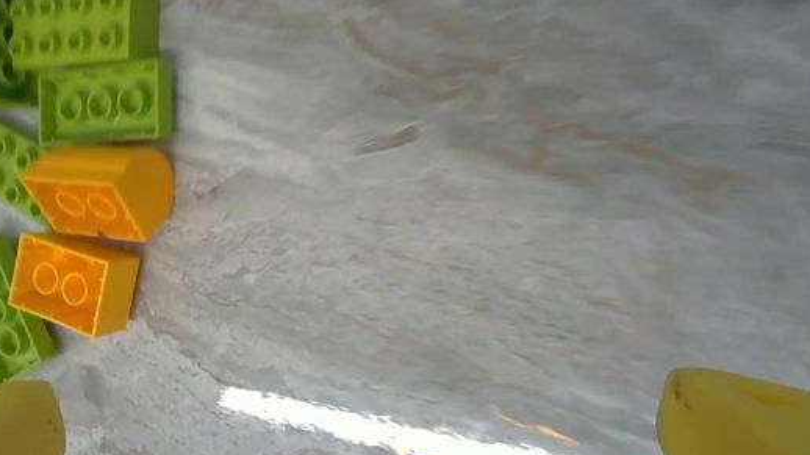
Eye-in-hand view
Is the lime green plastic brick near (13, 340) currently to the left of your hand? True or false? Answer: True.
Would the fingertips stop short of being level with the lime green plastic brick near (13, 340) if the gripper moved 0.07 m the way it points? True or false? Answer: True.
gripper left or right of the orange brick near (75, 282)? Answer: Right.
